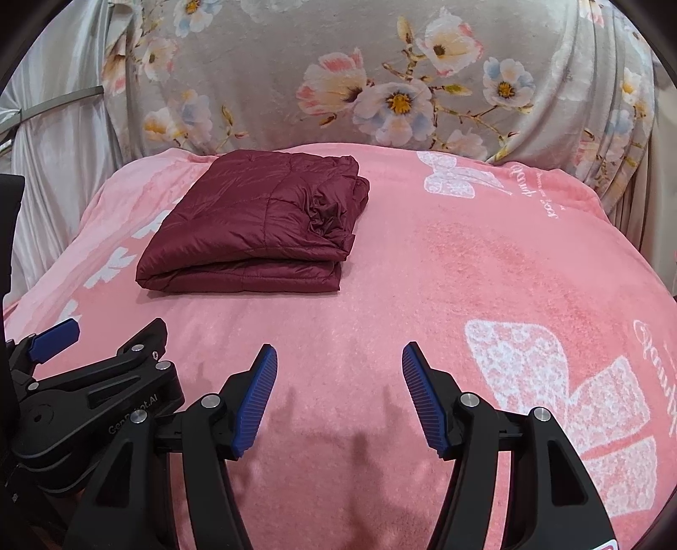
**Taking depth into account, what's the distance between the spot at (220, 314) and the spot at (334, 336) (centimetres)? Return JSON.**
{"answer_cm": 11.6}

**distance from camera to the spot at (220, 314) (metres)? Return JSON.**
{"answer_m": 0.240}

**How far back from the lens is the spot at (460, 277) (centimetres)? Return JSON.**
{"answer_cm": 26.7}

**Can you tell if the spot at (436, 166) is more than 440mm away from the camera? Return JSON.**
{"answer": true}

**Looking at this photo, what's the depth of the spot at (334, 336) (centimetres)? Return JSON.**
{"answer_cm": 21.6}

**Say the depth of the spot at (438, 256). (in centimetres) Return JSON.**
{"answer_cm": 30.0}

